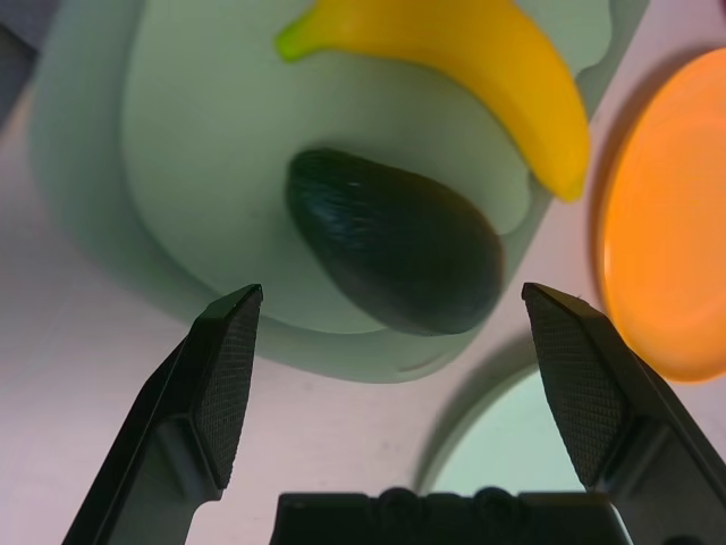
[INFO] the surface at 649,497 distance from viewpoint (centimetres): 7.8
[INFO] distance between the surface at 178,426 and the surface at 167,110 (centimetres): 13.1
[INFO] greater camera distance (the surface at 499,143, the surface at 178,426): surface at 499,143
[INFO] direct distance the surface at 649,497–the surface at 408,122 (centimetres): 16.2
